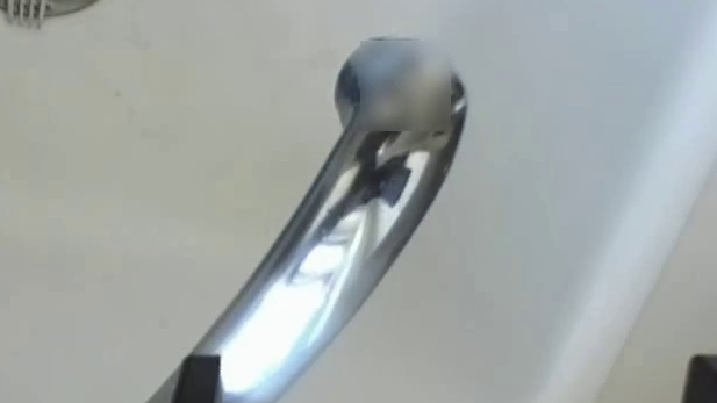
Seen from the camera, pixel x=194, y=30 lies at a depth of 50.7 cm.
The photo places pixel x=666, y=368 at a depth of 50.3 cm.
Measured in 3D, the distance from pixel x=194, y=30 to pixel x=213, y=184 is 9.3 cm.
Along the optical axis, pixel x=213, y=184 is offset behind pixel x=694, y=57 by 8.5 cm.
